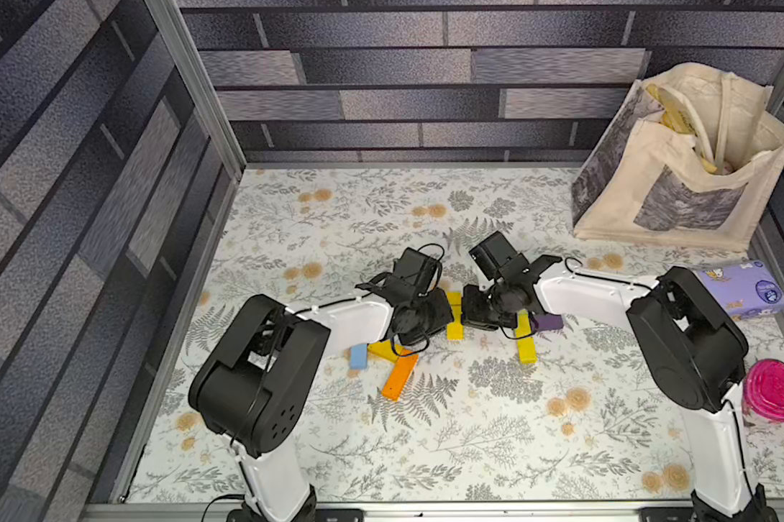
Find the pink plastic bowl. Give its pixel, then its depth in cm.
(772, 387), 79.8 cm
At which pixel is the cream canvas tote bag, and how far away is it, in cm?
(680, 161), 88.6 cm
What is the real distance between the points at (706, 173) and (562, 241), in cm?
34.5
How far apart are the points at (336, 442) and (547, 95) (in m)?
0.792
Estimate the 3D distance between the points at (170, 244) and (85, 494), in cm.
42.3
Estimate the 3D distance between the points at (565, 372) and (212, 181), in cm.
87.4
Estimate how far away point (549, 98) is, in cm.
113.5
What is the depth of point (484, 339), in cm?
96.0
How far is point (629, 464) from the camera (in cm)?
82.3
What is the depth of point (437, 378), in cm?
90.9
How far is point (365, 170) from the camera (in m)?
1.229
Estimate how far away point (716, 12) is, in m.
0.990
